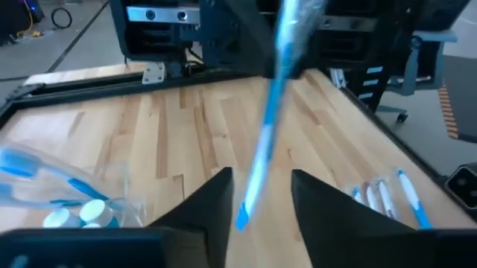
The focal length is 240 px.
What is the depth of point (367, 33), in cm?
16.8
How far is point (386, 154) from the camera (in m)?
0.394
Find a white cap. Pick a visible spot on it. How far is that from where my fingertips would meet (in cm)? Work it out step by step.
Where the fingertips would meet: pixel (263, 178), depth ≈ 11.0 cm
White cap: pixel (60, 219), depth ≈ 22.1 cm
Forward = object depth - fingertip depth = 22.1 - 11.0 = 11.1 cm
Right of the fingertips ≈ -17.6 cm
Down from the fingertips ≈ 5.8 cm
Total distance = √(forward² + right² + down²) = √(11.1² + (-17.6)² + 5.8²) = 21.6 cm
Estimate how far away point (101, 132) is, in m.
0.466
